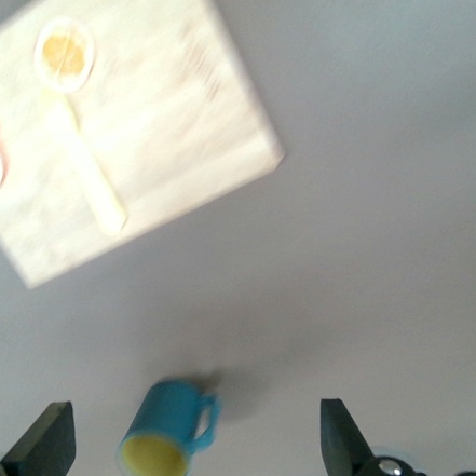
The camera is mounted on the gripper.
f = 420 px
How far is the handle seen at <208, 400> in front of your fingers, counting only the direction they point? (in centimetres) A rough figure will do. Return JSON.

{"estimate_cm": 35}

